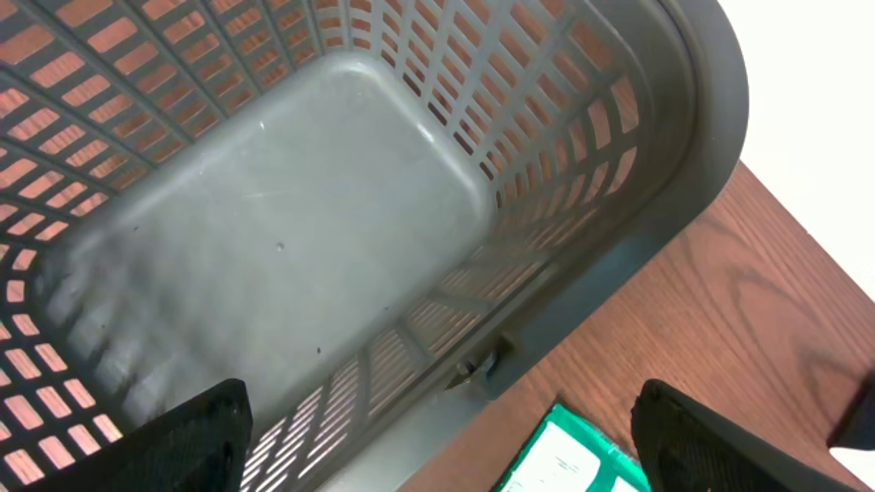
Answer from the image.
Vertical direction of the grey plastic shopping basket located at (x=469, y=149) from the green packet located at (x=569, y=459) in the frame: up
For the grey plastic shopping basket located at (x=469, y=149) to line up with the gripper, a person would need to move it in this view to the left.
The gripper is, relative to the green packet located at (x=569, y=459) in this image, on the left.
